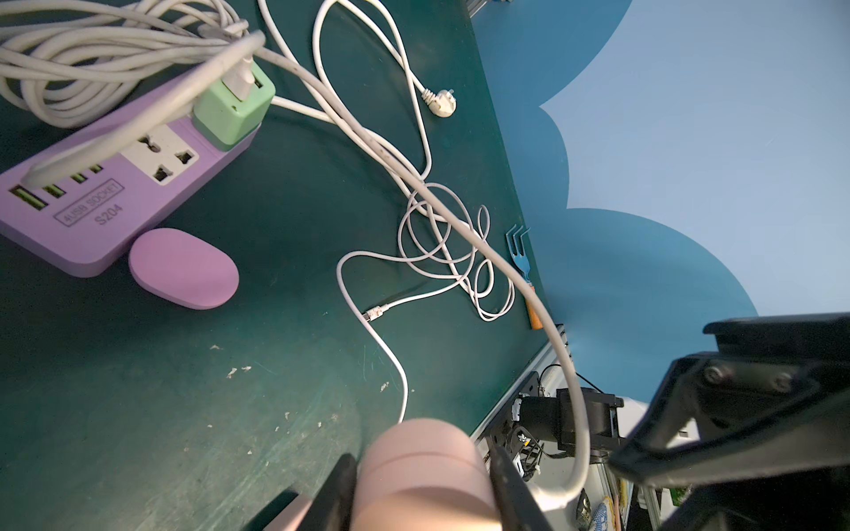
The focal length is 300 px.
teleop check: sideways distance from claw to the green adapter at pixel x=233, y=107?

left by 11.4 centimetres

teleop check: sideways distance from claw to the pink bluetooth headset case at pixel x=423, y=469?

right by 0.1 centimetres

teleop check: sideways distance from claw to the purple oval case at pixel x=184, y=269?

left by 15.0 centimetres

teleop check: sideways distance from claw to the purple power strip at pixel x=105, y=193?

left by 17.3 centimetres

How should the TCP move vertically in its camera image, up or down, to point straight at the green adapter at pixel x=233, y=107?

up

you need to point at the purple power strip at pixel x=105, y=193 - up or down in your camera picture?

up

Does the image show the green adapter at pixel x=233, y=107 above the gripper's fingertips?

yes

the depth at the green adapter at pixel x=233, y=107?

18.2 centimetres

